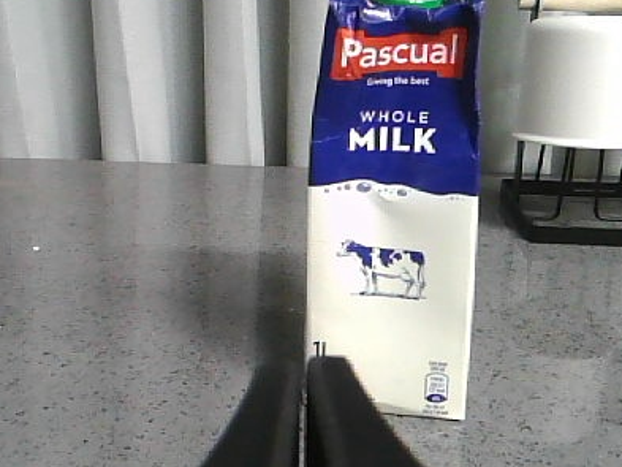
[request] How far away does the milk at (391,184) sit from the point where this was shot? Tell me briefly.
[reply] The distance between the lens and the milk at (391,184) is 0.327 m.
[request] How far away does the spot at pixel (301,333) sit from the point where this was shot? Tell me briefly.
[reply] The distance between the lens and the spot at pixel (301,333) is 0.434 m.
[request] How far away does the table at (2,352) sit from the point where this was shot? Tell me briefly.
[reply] The distance between the lens and the table at (2,352) is 0.411 m.
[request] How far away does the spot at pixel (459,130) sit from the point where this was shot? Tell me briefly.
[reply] The distance between the lens and the spot at pixel (459,130) is 0.316 m.
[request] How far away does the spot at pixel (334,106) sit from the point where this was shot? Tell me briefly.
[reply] The distance between the lens and the spot at pixel (334,106) is 0.317 m.
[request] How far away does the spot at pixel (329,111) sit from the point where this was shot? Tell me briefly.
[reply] The distance between the lens and the spot at pixel (329,111) is 0.317 m.
